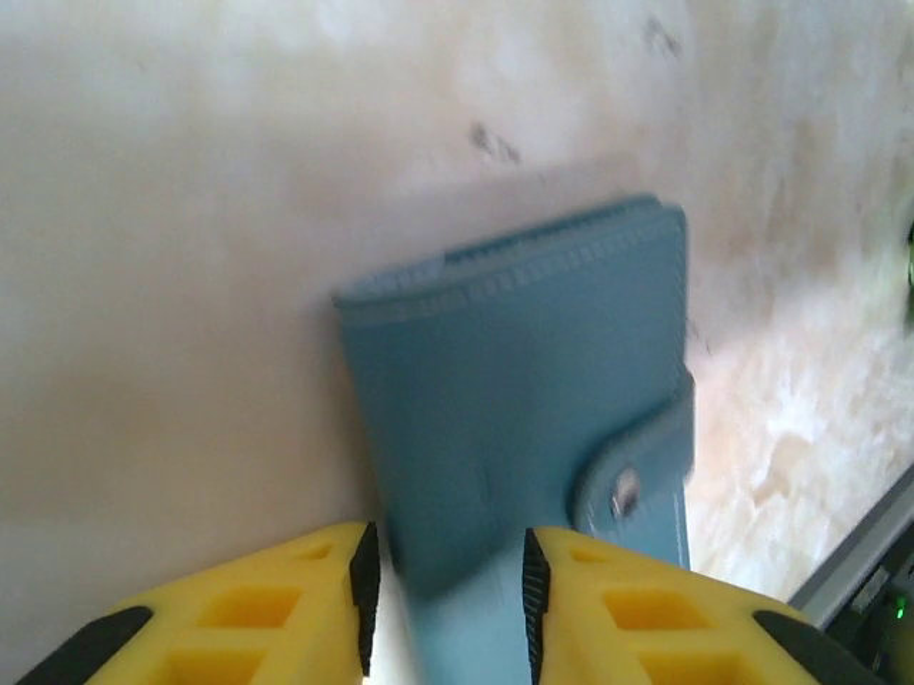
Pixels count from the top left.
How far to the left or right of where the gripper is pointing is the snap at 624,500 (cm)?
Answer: right: 3cm
